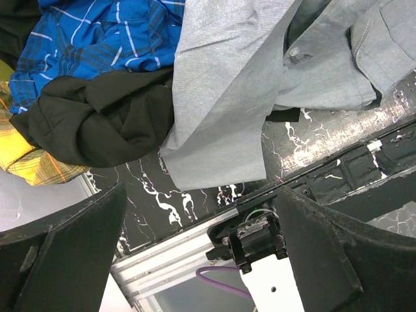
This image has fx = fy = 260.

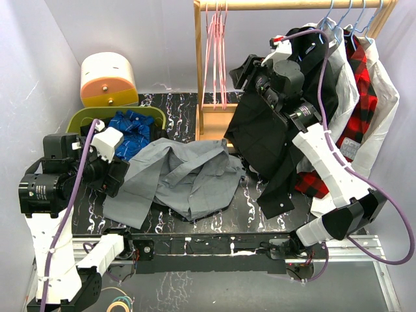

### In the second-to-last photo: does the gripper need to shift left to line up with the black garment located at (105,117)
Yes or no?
yes

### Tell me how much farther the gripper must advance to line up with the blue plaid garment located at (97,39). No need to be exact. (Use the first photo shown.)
28 centimeters

